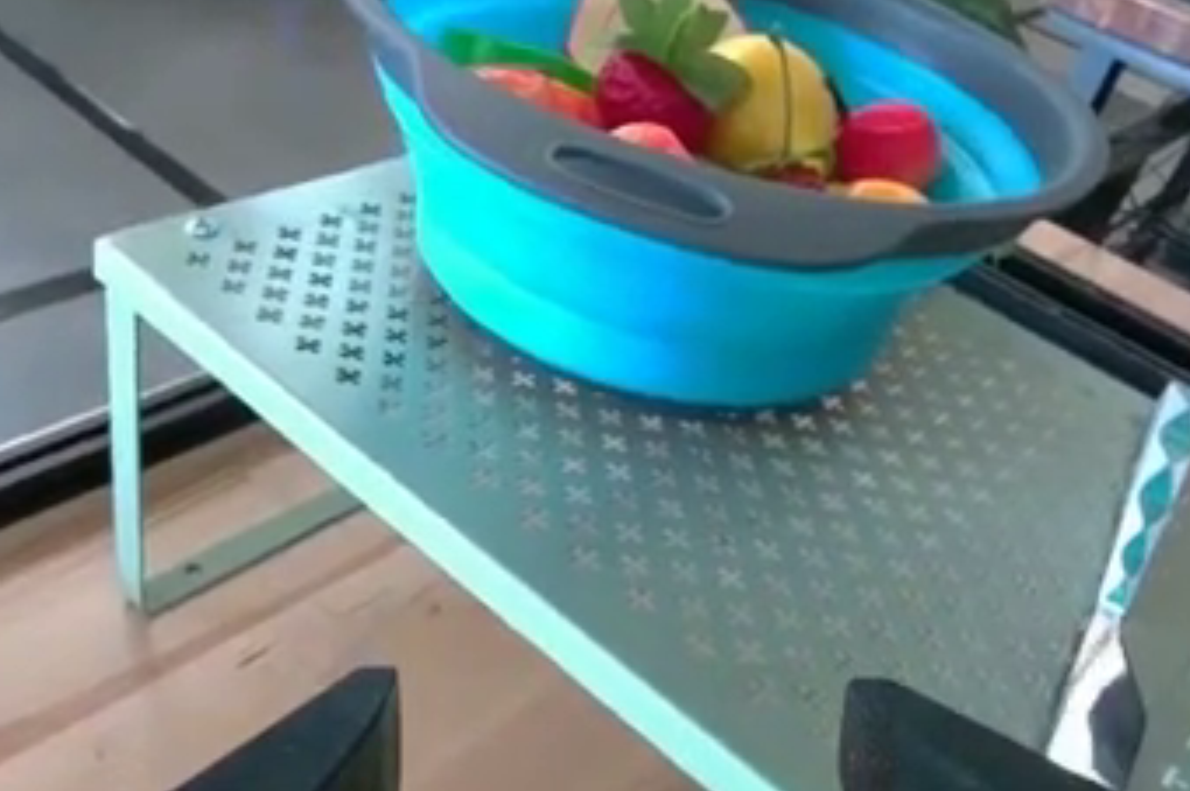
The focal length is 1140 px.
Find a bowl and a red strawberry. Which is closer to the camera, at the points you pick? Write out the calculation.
Bowl: at (684, 236), depth ≈ 20.2 cm
Red strawberry: at (635, 89), depth ≈ 28.8 cm
Compare the depths: 20.2 < 28.8
Closer: bowl
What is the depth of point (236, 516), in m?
0.461
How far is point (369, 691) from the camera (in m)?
0.100
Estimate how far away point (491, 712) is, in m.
0.412
